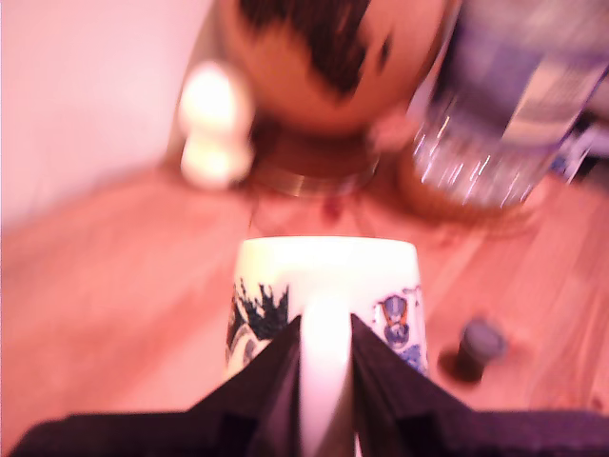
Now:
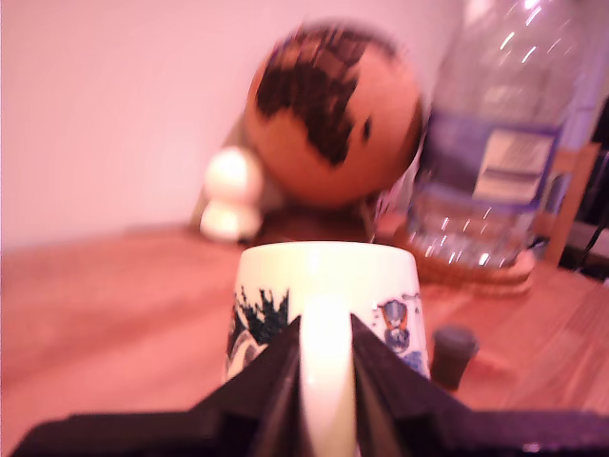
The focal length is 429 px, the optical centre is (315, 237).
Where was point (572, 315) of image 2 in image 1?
[579, 252]
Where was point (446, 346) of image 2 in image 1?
[476, 348]
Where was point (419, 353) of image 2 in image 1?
moved
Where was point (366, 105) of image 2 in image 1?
[387, 16]
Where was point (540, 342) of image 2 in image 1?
[551, 296]
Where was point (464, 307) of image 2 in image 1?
[477, 254]
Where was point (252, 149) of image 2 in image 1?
[236, 64]
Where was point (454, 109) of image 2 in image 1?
[497, 28]
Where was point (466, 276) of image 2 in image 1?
[479, 218]
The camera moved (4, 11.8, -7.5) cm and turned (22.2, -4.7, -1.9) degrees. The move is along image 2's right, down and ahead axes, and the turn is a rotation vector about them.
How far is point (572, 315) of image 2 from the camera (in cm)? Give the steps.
In image 1: (579, 252)
Lens distortion: small
With the camera's turn undone = (579, 252) rotated by (-22.2, 4.7, 1.9) degrees = (658, 448)
Parallax in y = 448 - 315 = 133 px
Pixels from centre = 448 - 237 = 211 px
Depth = (focal length * move down - pixels from centre * move ahead) / parallax = (429 * 11.8 - 211 * (-7.5)) / 133 = (5062.2 - (-1582.5)) / 133 = 6644.7 / 133 = 50.0 cm
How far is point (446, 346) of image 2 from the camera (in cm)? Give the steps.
In image 1: (476, 348)
Lens distortion: small
With the camera's turn undone = (476, 348) rotated by (-22.2, 4.7, 1.9) degrees = (550, 575)
Parallax in y = 575 - 346 = 229 px
Pixels from centre = 575 - 237 = 338 px
Depth = (focal length * move down - pixels from centre * move ahead) / parallax = (429 * 11.8 - 338 * (-7.5)) / 229 = (5062.2 - (-2535)) / 229 = 7597.2 / 229 = 33.2 cm
